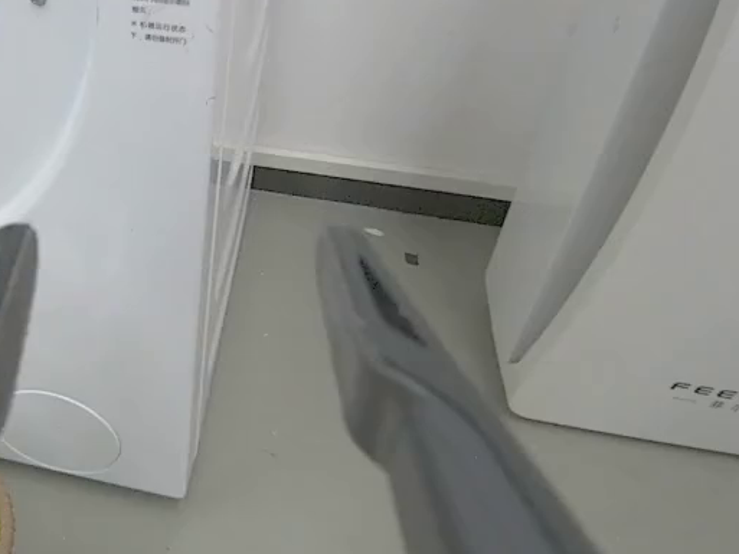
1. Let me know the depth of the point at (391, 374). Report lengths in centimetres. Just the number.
9.0
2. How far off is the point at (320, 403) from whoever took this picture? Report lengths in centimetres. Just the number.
76.2
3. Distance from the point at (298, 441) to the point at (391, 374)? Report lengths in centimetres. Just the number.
65.5
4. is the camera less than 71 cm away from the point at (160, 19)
yes
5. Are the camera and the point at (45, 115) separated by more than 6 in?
yes
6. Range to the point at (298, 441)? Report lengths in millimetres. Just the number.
724
